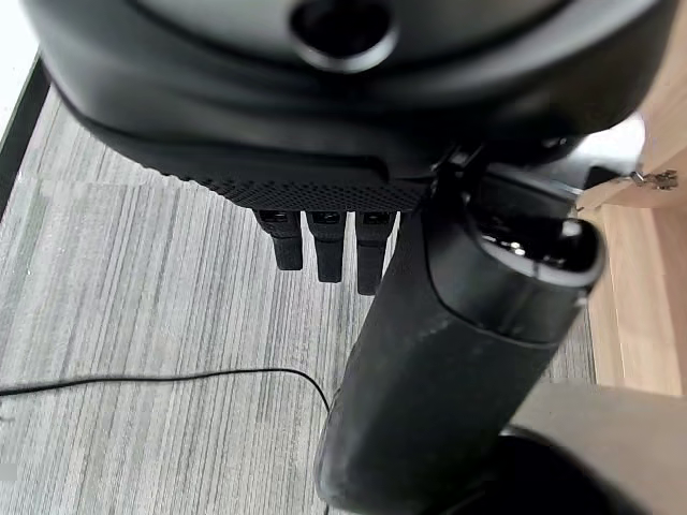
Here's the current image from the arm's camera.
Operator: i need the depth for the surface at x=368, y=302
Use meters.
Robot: 0.673
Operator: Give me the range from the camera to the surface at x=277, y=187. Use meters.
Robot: 0.076
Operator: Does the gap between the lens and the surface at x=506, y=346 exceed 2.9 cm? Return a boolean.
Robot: True
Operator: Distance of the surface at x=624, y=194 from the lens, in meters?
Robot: 0.632
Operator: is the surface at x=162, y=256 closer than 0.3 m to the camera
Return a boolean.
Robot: False
